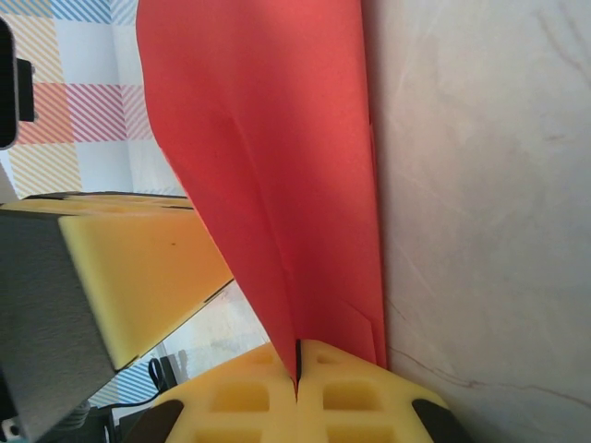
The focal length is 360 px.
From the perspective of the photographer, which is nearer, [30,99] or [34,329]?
[34,329]

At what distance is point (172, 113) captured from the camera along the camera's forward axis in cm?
9.1

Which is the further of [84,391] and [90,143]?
[90,143]

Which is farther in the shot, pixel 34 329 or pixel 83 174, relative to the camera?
pixel 83 174

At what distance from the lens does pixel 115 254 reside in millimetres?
77

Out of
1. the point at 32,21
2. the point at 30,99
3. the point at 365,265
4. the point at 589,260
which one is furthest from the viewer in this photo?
the point at 32,21

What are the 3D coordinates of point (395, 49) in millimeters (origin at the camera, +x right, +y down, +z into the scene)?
(18, -31, 63)

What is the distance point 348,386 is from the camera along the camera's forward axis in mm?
69

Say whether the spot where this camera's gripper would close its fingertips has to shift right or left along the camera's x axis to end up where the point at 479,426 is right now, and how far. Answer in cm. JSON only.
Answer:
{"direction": "right", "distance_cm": 3.0}

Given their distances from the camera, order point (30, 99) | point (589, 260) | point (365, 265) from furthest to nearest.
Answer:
point (30, 99), point (365, 265), point (589, 260)

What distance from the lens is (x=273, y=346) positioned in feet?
0.274

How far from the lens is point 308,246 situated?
0.081 m

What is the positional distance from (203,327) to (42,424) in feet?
0.540

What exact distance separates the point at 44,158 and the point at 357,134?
0.623m

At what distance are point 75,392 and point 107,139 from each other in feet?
1.905

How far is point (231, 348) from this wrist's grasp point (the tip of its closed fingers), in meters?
0.108

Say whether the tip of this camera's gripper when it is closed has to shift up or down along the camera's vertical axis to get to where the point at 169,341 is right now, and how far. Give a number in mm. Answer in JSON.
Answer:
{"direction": "down", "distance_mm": 112}

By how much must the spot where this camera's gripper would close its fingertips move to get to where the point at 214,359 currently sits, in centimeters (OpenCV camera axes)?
(-5.0, 5.2, 13.7)

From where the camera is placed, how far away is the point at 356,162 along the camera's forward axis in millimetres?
70

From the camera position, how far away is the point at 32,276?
78 mm

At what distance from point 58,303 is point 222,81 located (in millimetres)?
63

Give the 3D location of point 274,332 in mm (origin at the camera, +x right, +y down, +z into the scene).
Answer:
(-4, 24, 79)

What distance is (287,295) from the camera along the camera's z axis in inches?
3.37

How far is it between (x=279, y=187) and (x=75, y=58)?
600 mm

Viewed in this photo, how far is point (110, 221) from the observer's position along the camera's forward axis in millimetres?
78

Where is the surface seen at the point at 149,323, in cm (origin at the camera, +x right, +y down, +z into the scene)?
(-3.2, 2.2, 8.0)

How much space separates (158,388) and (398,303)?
552 millimetres
